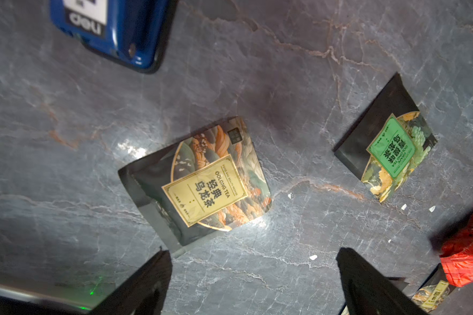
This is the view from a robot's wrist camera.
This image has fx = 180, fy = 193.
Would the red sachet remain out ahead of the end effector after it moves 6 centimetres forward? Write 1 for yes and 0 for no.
1

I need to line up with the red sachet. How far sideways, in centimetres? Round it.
right 24

